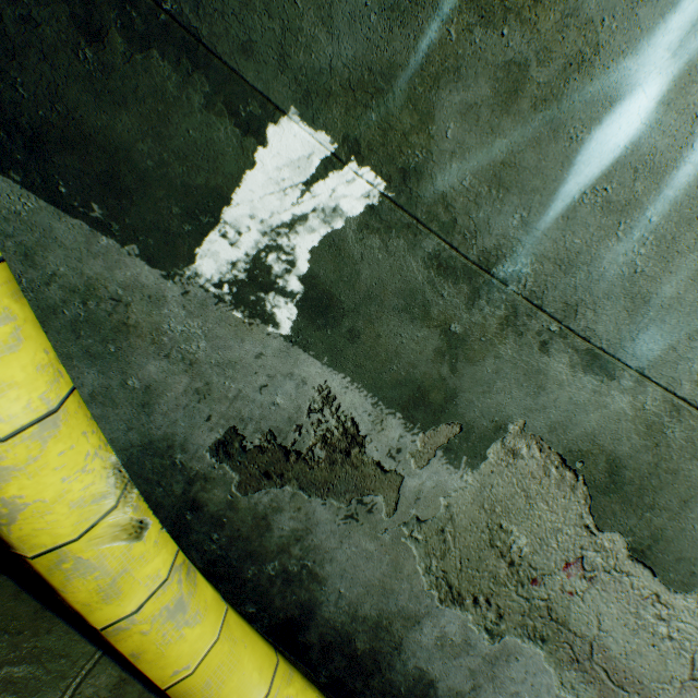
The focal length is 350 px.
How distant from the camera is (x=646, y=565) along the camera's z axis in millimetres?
1689

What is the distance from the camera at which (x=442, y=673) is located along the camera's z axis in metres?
1.96

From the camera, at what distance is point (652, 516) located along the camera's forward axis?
170cm

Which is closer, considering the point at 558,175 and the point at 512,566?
the point at 558,175

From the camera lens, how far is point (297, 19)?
1.47 meters

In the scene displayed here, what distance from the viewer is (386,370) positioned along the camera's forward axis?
1980mm

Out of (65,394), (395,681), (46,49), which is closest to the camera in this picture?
(65,394)

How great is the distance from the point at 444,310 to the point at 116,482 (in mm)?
1706

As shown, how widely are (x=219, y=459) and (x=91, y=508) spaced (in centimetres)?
79

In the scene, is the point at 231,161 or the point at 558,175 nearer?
the point at 558,175

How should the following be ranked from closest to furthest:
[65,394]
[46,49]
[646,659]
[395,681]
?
[65,394] → [46,49] → [646,659] → [395,681]

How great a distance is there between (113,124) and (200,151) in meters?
0.37

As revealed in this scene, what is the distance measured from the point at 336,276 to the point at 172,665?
77.8 inches

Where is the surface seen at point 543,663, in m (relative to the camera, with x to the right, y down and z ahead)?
(1.01, 1.63, 1.80)

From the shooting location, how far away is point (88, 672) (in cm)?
180

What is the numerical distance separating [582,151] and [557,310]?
0.71 metres

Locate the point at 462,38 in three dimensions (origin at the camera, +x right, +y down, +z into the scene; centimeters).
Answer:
(46, -126, 142)

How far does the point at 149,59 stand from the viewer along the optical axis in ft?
4.98

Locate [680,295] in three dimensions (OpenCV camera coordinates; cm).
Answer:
(148, -24, 157)

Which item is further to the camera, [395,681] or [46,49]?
[395,681]

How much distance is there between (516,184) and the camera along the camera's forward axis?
5.37 ft

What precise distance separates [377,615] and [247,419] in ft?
4.60

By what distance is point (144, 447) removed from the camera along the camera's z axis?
2.02 meters
